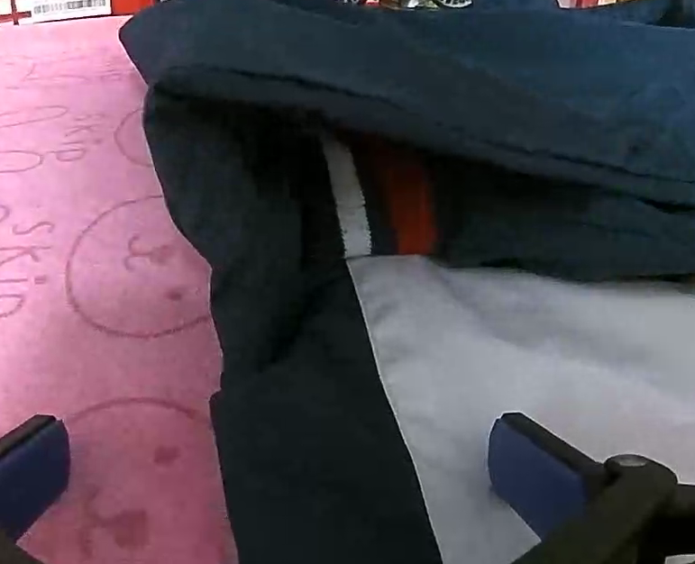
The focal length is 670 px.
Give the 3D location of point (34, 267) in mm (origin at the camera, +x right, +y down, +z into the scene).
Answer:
(-101, -4, 202)

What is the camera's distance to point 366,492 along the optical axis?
0.14 meters

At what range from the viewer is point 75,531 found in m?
0.13

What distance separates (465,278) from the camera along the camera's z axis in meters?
0.20

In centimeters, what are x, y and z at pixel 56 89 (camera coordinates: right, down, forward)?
(-15.1, -10.1, 32.0)

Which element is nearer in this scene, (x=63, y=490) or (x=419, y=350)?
(x=63, y=490)

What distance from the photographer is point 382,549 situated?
0.411ft

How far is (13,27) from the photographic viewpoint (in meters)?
0.40

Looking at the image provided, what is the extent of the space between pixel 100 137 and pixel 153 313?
12.5 centimetres

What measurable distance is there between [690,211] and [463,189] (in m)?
0.07

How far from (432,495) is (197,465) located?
5.4 centimetres

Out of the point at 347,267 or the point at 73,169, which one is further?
the point at 73,169

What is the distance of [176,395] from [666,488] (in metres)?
0.12

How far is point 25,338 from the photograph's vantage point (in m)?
0.18

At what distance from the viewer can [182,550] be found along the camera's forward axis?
131mm

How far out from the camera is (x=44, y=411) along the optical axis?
0.513 feet

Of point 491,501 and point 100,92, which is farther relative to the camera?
point 100,92
